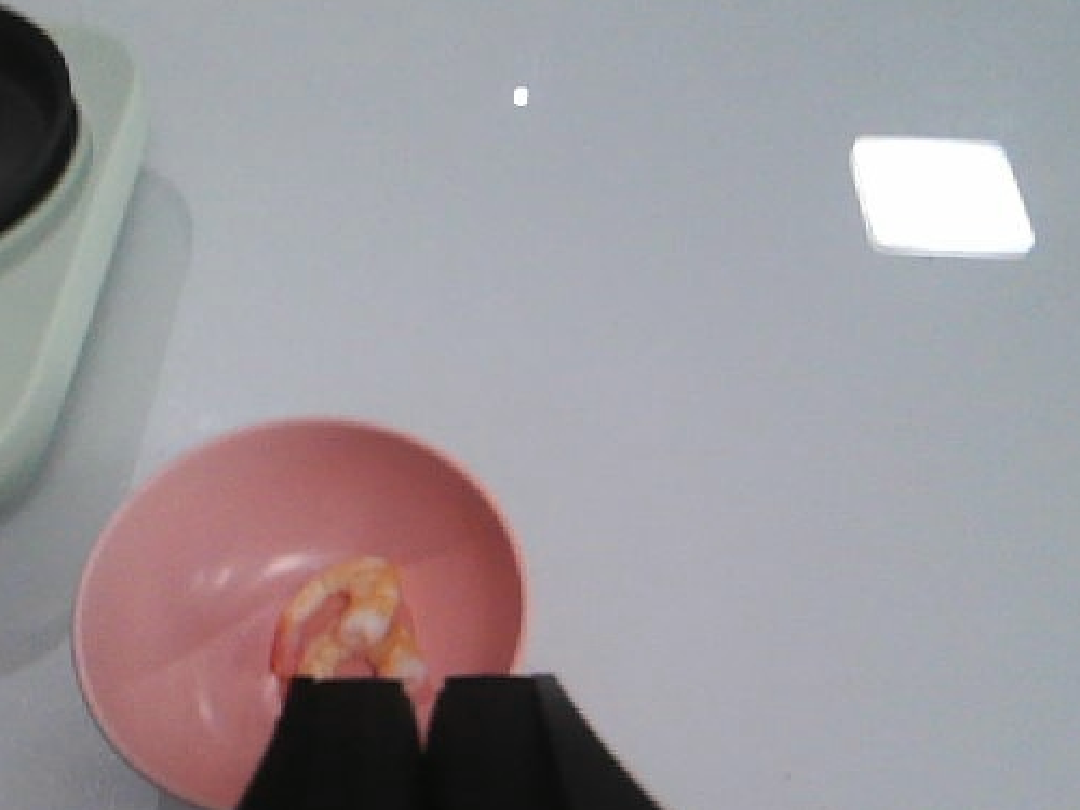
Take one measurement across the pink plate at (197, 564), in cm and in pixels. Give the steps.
True size ≈ 13.5 cm
Edge pixels: (85, 693), (485, 494)
Apparent size = √((485 − 85)² + (693 − 494)²) = 447 px
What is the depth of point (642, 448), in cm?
42.4
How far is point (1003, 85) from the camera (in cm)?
55.8
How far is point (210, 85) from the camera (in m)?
0.561
